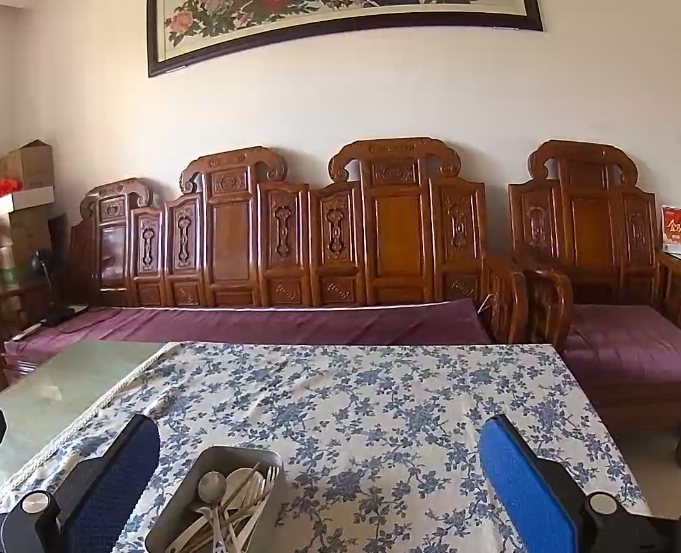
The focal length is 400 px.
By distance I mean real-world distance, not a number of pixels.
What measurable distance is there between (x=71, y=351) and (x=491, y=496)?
1.166 meters

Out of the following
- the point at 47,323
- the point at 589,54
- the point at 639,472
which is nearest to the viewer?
the point at 639,472

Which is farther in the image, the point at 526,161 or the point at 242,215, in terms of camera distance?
the point at 242,215

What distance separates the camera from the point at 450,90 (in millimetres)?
1446

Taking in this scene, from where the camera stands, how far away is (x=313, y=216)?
160.4cm

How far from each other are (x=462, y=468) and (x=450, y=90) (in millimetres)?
1429

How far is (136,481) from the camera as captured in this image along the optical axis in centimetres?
8.8

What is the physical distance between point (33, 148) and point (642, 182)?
124.20 inches

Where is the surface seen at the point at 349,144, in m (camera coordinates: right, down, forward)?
(0.040, -0.535, 1.543)

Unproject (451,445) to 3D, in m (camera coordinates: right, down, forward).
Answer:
(0.174, 0.256, 0.553)

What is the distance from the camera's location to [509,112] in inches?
55.78

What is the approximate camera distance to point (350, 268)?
5.164ft

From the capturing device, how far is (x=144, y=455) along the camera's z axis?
94 mm

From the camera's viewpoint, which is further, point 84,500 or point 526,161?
point 526,161

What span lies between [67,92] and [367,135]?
179.4 centimetres

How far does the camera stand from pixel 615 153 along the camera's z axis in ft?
4.307

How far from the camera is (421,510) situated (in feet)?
1.422

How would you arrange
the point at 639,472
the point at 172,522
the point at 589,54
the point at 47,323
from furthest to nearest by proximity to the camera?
the point at 47,323
the point at 589,54
the point at 639,472
the point at 172,522

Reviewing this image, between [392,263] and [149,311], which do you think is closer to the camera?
[392,263]

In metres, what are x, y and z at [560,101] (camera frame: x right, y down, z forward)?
(0.920, -0.747, 1.357)

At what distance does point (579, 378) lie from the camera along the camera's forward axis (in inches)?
35.45

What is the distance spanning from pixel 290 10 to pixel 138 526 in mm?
1843

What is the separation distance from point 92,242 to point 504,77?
215.8 cm
